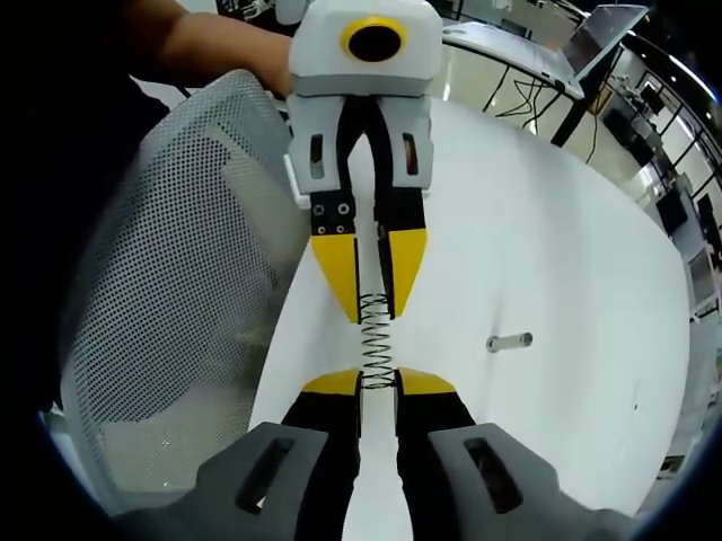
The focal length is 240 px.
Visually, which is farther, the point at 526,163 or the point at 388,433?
the point at 526,163

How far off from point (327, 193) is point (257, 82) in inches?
5.99

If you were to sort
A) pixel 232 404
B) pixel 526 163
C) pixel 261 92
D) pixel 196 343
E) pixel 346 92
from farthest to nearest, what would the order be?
pixel 526 163
pixel 232 404
pixel 196 343
pixel 261 92
pixel 346 92

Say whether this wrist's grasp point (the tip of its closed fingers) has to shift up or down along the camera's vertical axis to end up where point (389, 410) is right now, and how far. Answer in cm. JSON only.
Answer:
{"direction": "down", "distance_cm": 6.6}

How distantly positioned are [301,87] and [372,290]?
0.581ft

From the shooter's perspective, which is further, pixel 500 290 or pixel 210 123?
pixel 500 290

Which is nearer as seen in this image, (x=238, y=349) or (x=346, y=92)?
(x=346, y=92)

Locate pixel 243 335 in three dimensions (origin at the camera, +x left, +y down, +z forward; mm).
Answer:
(144, 79, 234)

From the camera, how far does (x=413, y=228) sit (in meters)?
0.121

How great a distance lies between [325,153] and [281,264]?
18.9cm

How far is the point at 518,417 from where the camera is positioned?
0.572 ft

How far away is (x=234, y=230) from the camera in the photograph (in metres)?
0.203

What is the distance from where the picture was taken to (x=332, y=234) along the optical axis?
11.5 centimetres

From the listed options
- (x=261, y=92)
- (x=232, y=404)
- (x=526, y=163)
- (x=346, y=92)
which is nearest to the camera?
(x=346, y=92)

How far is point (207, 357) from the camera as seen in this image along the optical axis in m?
0.188

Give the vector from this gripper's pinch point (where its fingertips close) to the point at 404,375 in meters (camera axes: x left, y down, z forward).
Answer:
(-0.011, -0.012, -0.026)

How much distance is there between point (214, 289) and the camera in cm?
19.5

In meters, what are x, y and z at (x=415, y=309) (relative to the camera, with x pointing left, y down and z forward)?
(-0.042, 0.041, 0.217)

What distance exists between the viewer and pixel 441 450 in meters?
0.045

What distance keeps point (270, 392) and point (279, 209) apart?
0.195 metres

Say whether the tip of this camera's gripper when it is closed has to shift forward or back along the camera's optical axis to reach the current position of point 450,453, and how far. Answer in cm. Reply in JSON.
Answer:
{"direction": "back", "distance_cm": 8.2}

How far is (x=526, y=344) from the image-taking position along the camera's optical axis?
14.9 centimetres

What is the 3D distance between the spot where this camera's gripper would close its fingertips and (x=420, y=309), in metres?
0.103

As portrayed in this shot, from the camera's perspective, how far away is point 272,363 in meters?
0.196

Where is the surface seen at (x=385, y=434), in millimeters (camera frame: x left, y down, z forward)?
(-13, 150, 174)

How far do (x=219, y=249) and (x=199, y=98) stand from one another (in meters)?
0.138

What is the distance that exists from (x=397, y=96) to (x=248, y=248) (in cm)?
19.9
